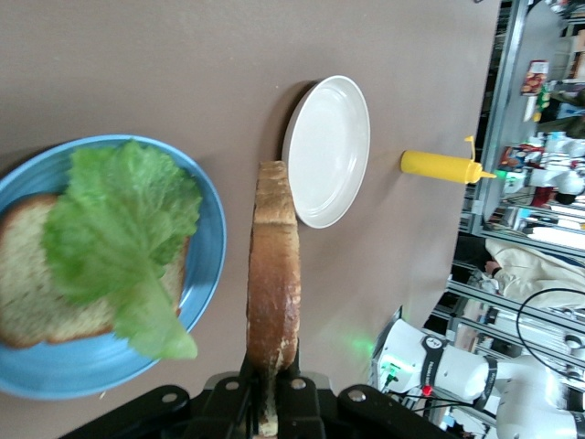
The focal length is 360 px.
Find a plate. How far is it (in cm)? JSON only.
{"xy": [325, 148], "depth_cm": 48.7}
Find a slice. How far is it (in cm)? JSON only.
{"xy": [37, 315], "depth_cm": 23.2}
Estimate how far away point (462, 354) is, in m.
0.872
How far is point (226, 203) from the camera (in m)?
0.371
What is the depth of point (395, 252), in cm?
86.1
